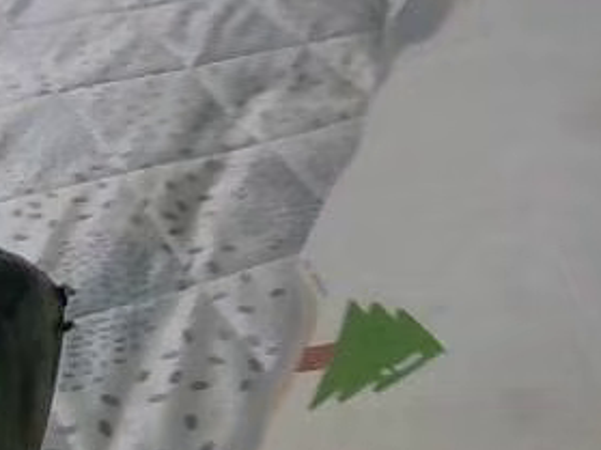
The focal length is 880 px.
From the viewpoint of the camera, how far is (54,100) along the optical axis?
1.825 feet

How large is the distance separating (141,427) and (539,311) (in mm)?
198

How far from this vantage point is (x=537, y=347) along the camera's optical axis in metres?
0.22

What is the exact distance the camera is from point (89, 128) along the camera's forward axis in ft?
1.76

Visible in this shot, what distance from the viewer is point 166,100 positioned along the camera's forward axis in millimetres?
568

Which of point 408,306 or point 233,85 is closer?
point 408,306

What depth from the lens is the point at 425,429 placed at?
0.731ft

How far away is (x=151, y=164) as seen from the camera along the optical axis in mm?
513

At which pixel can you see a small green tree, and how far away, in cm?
(373, 354), 25.5 cm

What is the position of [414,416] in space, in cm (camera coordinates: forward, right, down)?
(22.8, 3.0, 5.0)

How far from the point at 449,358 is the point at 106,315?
8.79 inches

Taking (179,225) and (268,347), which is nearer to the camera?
(268,347)

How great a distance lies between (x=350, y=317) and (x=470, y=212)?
0.163 ft

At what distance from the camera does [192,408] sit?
379 millimetres

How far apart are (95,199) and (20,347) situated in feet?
1.33

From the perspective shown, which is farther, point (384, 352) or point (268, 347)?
point (268, 347)

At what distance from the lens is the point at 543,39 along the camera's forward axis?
13.23 inches

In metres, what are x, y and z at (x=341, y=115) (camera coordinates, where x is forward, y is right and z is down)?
(0.575, 0.027, -0.070)
